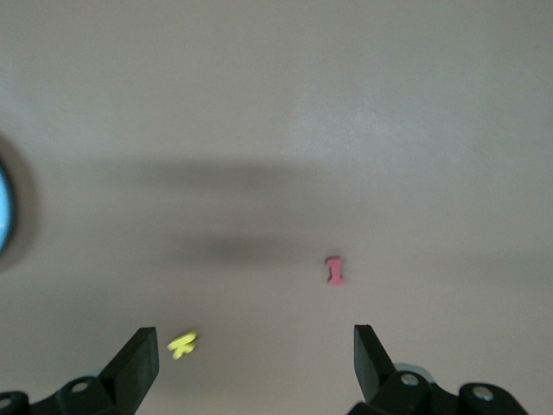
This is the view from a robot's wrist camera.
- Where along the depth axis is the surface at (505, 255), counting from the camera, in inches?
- Seen from the camera, the surface at (505, 255) lies at a depth of 13.9 inches.
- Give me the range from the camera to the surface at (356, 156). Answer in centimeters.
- In camera coordinates, the surface at (356, 156) has a depth of 34.6 centimeters.
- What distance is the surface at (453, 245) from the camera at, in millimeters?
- The surface at (453, 245) has a depth from the camera of 355 millimeters.
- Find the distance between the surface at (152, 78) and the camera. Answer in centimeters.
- The estimated depth of the surface at (152, 78) from the camera is 34.7 centimeters.
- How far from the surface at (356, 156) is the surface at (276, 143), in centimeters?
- distance from the surface at (276, 143) to the surface at (356, 156) is roughly 8.4 centimeters
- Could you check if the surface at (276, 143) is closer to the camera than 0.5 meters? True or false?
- True
